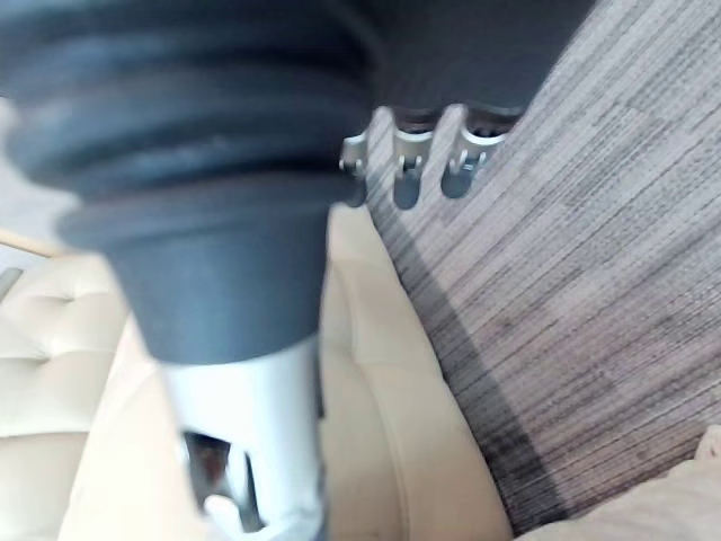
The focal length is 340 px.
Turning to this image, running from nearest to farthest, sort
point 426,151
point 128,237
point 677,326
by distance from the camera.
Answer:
1. point 128,237
2. point 426,151
3. point 677,326

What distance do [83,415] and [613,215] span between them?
98.3 cm

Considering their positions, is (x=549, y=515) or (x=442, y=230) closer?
(x=549, y=515)

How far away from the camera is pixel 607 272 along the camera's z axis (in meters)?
0.367

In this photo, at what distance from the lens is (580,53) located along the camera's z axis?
47.8cm

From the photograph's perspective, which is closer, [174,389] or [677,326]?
[174,389]

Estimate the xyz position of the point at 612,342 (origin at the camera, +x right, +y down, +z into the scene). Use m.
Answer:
(0.266, 0.058, 0.345)

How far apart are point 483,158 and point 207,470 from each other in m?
0.142

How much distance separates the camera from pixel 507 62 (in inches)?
3.06

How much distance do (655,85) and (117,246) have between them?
558mm

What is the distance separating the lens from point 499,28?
0.071 metres

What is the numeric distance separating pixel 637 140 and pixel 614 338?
9.15 inches

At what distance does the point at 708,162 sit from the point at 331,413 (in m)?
0.439

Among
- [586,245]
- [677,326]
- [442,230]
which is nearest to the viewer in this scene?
[677,326]

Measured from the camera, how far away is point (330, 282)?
0.460 m

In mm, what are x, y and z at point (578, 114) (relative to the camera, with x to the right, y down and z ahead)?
(304, -230, 452)

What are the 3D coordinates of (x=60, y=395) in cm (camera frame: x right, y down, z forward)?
(-63.3, 23.8, 72.4)

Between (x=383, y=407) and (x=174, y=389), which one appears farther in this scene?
(x=383, y=407)

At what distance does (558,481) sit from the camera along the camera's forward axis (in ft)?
1.128

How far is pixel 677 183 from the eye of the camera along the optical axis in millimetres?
340

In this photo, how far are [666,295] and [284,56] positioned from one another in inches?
16.40

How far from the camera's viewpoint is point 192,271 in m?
0.066

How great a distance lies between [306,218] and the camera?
0.067 meters
